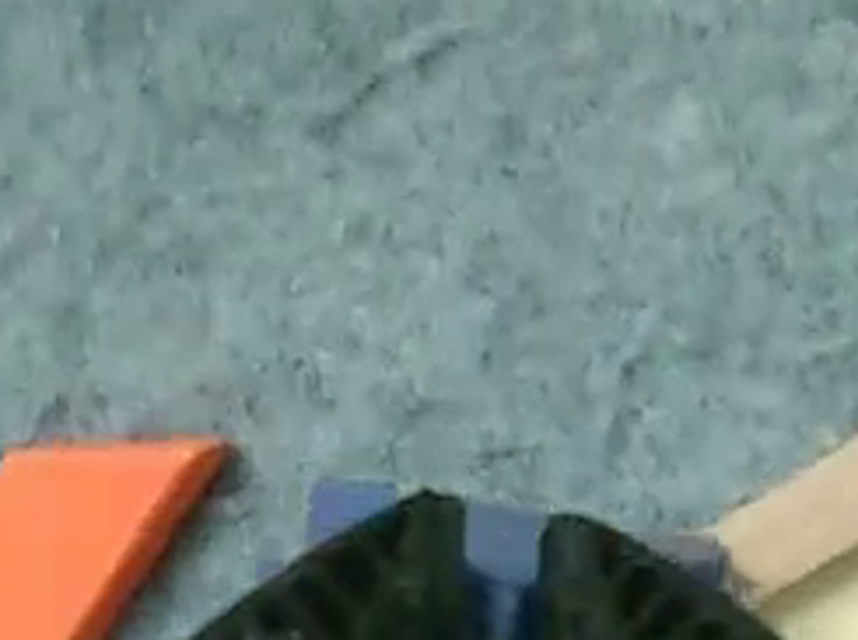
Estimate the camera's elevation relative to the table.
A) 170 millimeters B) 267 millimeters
A)

